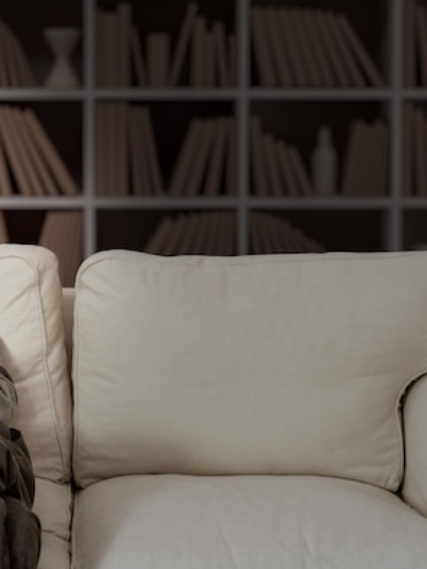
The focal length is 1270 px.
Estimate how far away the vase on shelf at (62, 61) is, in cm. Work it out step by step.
Opposite edges: (61, 27), (61, 89)
True size: about 21.5 cm
Size in the image = 89 - 27 = 62 px
Distance from the camera = focal length * true size / size in the image = 1270 * 21.5 / 62 = 440.4 cm
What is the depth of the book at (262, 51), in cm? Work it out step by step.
Opposite edges: (254, 8), (268, 86)
True size: about 27.1 cm
Size in the image = sqrt((268 - 254)^2 + (86 - 8)^2) = 79 px
Distance from the camera = focal length * true size / size in the image = 1270 * 27.1 / 79 = 435.7 cm
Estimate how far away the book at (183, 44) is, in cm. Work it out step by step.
Opposite edges: (194, 2), (171, 86)
True size: about 29.7 cm
Size in the image = sqrt((194 - 171)^2 + (86 - 2)^2) = 87 px
Distance from the camera = focal length * true size / size in the image = 1270 * 29.7 / 87 = 433.6 cm
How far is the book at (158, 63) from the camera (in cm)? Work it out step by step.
Opposite edges: (158, 32), (158, 87)
True size: about 18.4 cm
Size in the image = 87 - 32 = 55 px
Distance from the camera = focal length * true size / size in the image = 1270 * 18.4 / 55 = 424.9 cm
